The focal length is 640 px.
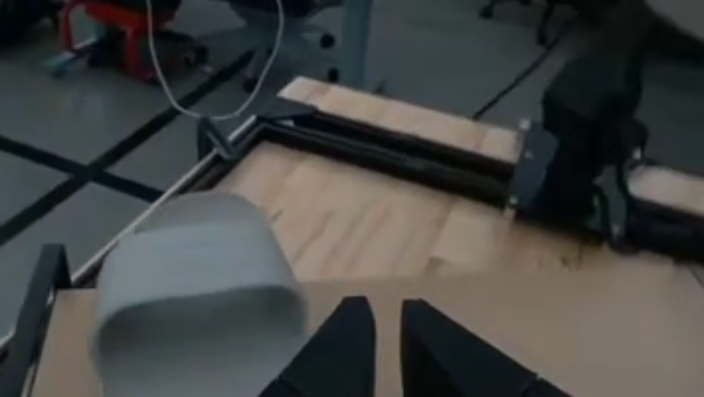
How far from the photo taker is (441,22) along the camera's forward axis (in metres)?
3.788

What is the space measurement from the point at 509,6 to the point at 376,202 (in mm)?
3742

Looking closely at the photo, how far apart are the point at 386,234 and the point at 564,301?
11.81 inches

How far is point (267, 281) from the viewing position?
0.969ft

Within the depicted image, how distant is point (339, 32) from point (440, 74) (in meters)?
0.534

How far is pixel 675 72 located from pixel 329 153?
9.750 feet

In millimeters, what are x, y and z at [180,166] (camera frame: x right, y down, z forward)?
(-642, -117, 2384)

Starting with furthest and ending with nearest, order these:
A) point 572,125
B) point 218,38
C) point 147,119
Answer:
point 218,38 > point 147,119 > point 572,125

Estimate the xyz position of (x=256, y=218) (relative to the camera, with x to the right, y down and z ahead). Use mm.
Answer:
(-54, 11, 358)

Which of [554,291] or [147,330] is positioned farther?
[554,291]

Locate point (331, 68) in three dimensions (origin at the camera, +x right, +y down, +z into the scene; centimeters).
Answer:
(-10.0, -60.3, 299.9)

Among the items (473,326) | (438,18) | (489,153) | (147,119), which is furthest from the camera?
(438,18)

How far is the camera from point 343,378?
74 millimetres

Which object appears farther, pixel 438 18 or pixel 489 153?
pixel 438 18

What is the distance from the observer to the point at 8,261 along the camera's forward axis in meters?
1.875

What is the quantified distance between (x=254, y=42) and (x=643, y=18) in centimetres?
276.6

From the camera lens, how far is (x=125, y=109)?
2.697m

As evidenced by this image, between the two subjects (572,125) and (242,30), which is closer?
(572,125)

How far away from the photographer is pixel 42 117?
258.2 centimetres

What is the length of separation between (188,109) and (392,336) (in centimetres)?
251.9

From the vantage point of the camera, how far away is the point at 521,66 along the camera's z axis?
3.364m

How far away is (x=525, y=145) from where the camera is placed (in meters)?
0.801

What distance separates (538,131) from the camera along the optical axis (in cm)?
81.2
